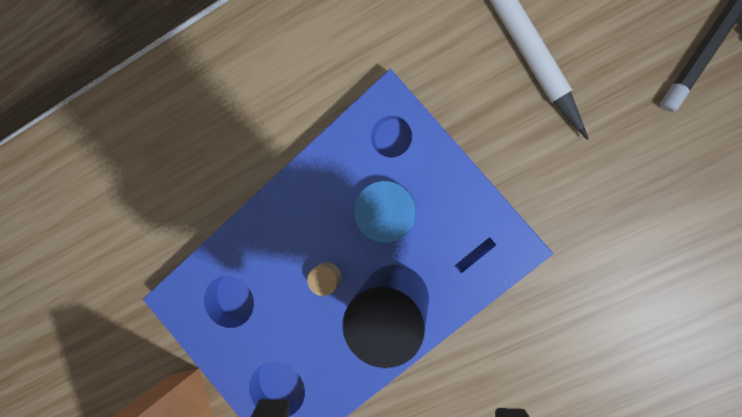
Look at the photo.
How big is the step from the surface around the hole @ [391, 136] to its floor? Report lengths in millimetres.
14

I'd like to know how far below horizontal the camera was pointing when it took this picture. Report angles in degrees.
80

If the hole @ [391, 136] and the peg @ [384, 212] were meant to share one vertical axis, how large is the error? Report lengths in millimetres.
38

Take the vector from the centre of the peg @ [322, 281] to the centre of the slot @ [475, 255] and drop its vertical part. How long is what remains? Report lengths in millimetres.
78

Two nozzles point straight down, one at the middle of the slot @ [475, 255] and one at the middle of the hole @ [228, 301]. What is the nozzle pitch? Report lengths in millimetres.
136

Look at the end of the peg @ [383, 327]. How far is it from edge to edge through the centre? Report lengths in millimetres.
35

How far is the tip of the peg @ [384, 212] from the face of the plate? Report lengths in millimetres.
9

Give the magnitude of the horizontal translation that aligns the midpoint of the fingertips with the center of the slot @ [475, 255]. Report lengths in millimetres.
52

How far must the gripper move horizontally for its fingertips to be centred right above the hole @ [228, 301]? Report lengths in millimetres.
101

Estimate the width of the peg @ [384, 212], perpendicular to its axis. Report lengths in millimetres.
31

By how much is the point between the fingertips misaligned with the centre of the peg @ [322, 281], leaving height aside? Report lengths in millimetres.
52

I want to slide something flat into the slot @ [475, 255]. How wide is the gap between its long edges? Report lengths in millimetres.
5

